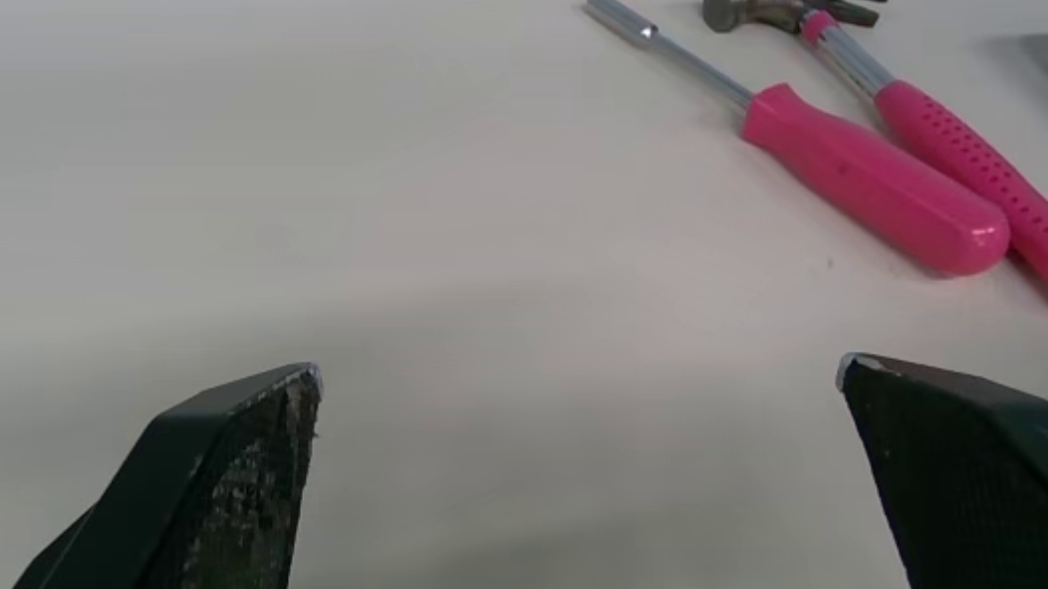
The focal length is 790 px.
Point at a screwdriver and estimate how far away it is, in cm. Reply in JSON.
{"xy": [903, 199], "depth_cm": 20.6}
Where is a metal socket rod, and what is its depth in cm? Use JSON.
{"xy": [603, 8], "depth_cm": 26.9}
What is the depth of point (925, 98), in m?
0.241
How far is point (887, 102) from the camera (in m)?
0.246
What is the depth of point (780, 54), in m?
0.274
